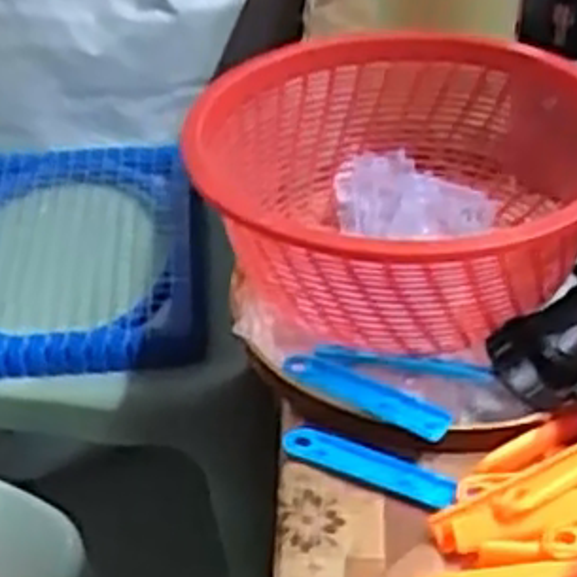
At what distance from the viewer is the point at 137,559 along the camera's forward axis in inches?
51.02

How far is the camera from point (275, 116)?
0.56 meters

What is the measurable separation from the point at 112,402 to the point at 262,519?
0.532 ft

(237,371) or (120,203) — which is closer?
(237,371)

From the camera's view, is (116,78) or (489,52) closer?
(489,52)

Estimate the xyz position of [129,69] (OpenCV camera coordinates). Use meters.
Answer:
(-0.158, -0.219, 1.191)

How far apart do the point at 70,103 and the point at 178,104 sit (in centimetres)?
11.8

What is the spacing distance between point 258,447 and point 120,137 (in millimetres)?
454

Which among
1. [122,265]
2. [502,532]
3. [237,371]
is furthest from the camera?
[122,265]

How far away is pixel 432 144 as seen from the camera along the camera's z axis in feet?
1.93

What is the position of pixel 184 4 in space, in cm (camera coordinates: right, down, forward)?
(-9.9, -27.1, 113.9)

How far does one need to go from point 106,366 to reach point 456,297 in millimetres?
564

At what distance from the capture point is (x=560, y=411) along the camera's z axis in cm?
44.4

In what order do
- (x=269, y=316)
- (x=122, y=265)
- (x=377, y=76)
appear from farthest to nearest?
(x=122, y=265) > (x=377, y=76) > (x=269, y=316)

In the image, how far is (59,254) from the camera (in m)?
1.19

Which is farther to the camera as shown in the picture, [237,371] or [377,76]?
[237,371]

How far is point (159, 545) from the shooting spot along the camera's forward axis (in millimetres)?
1282

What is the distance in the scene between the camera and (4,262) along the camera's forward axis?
1196mm

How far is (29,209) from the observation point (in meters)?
1.19

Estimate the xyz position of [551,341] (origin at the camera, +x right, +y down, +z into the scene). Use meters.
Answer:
(0.106, 0.021, 0.465)

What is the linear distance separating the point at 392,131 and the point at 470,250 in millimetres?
178

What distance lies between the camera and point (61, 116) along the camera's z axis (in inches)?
49.19

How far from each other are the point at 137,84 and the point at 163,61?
41 millimetres
